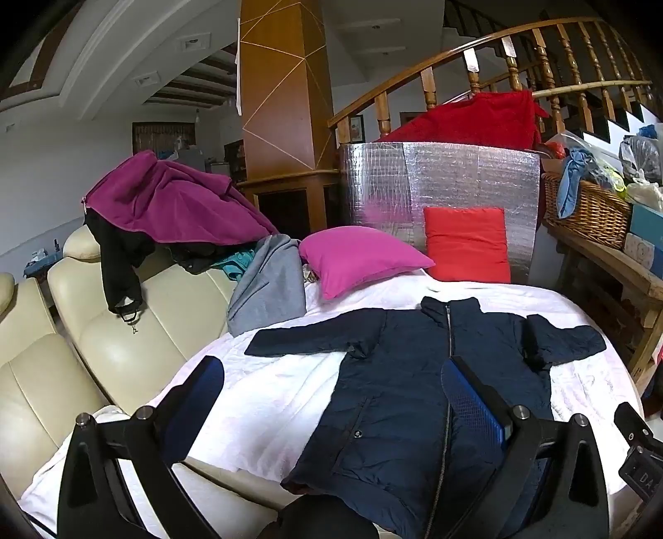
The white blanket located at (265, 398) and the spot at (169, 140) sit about 191.7 in from each other.
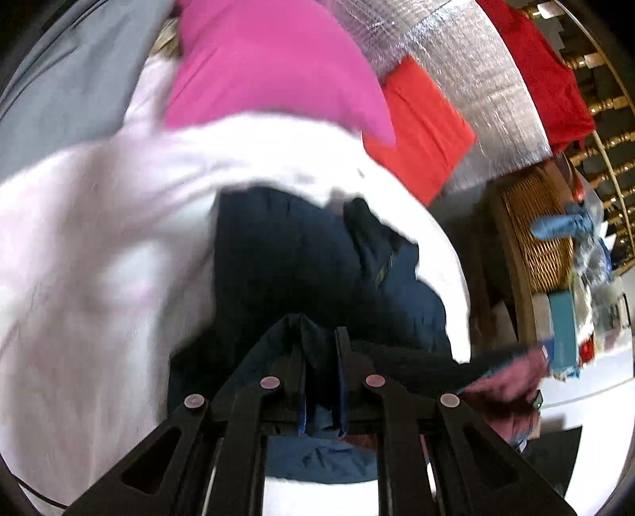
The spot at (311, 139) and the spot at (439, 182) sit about 22.8 in from each other.
